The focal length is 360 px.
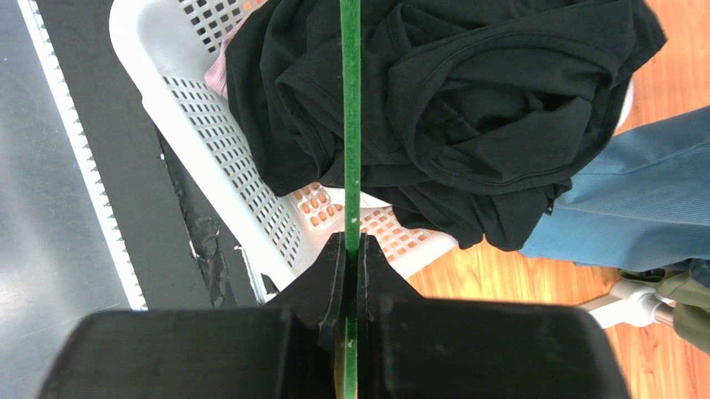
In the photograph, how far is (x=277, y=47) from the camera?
0.26 m

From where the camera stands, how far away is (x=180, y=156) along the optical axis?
23.5cm

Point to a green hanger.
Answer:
(351, 125)

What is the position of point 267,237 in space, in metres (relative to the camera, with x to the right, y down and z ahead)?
(-0.060, 0.028, 0.256)

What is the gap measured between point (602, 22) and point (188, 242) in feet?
1.21

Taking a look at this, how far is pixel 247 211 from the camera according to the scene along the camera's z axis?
250 mm

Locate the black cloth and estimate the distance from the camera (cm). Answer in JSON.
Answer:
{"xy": [483, 108], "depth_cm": 23.8}

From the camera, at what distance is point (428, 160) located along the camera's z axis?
24.2cm

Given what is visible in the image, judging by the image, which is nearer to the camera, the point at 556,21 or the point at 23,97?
the point at 556,21

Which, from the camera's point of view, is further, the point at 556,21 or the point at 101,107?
the point at 101,107

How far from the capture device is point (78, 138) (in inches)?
11.93

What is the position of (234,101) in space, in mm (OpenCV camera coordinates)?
(-97, -81, 299)

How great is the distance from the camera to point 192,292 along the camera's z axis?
13.42 inches

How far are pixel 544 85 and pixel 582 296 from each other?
352 millimetres

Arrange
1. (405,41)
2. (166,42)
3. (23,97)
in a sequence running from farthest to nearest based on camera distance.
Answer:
1. (23,97)
2. (166,42)
3. (405,41)

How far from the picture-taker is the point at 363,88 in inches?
9.83

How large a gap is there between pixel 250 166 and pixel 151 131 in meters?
0.10

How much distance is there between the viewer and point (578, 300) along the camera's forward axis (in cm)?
46.2

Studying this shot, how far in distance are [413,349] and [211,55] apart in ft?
1.09
